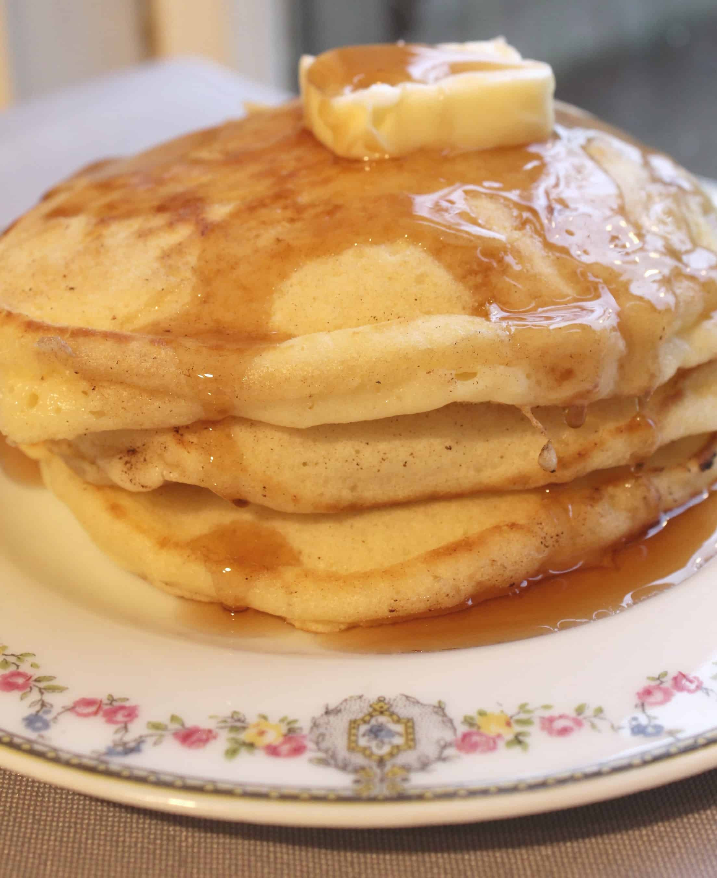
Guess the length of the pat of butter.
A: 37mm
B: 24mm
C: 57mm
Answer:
A
